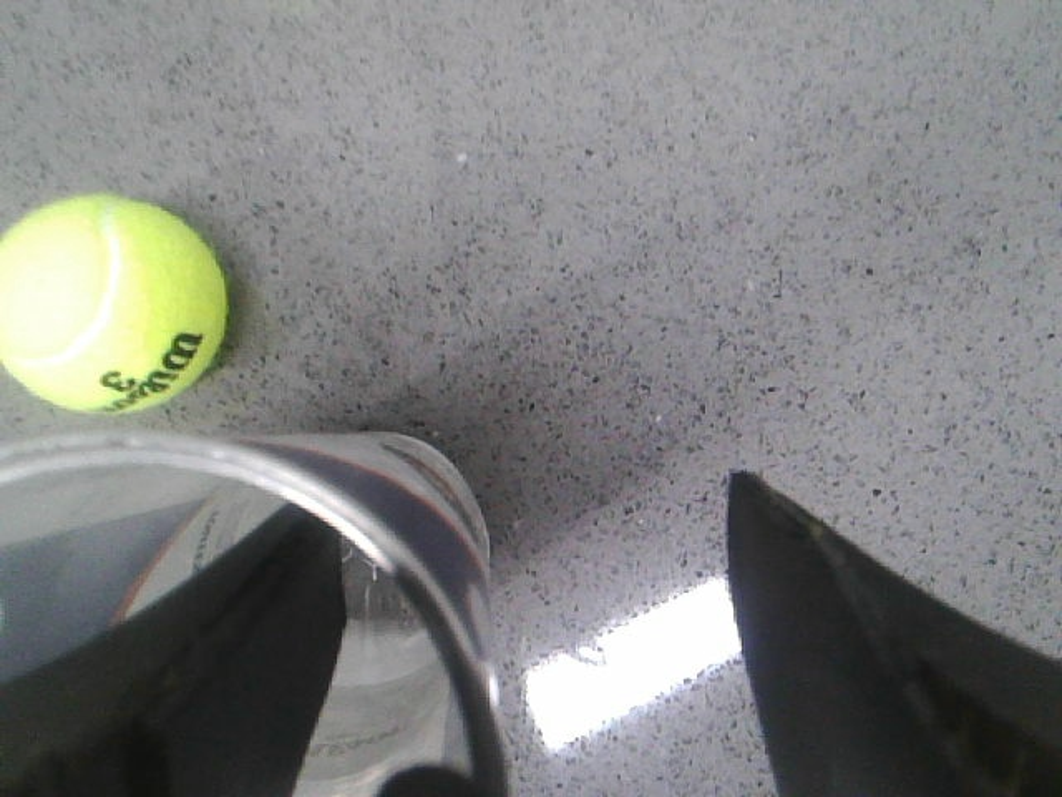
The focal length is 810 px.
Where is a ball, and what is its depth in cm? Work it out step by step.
Location: (108, 301)
Edge pixels: (115, 195), (115, 412)
Span in pixels = 412 − 195 = 217 px
Physical span ≈ 6.6 cm
Depth = focal length × physical span ÷ span in pixels = 810 × 6.6 ÷ 217 = 24.6 cm
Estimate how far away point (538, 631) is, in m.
0.281
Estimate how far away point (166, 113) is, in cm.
30.7
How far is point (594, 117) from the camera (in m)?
0.317
